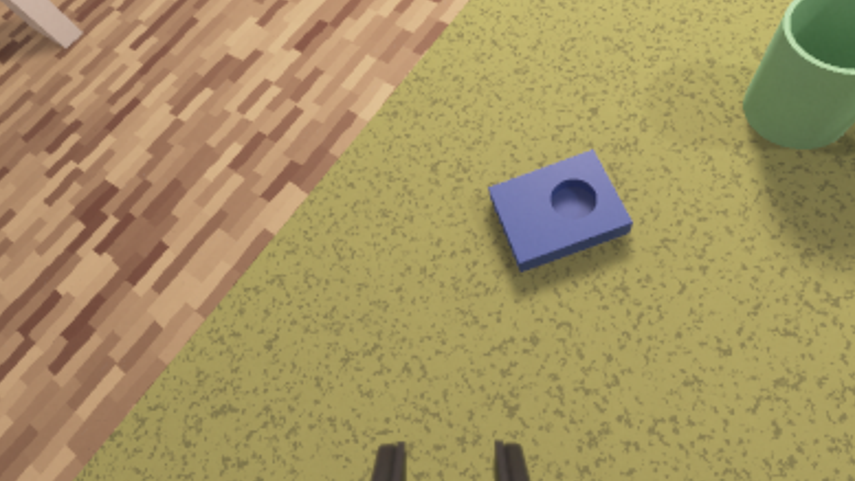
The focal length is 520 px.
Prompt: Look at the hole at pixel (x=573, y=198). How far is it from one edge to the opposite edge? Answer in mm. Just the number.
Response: 37

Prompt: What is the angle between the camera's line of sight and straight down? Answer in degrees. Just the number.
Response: 27

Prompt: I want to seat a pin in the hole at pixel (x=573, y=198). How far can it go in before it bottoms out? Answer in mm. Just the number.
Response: 13

